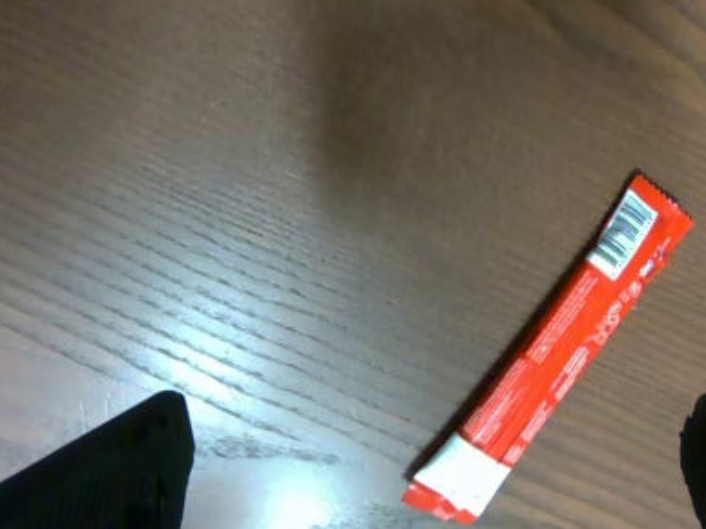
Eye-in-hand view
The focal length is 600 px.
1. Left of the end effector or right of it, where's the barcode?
Going by the photo, right.
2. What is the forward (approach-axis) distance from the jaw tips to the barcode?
Around 5.3 in forward.
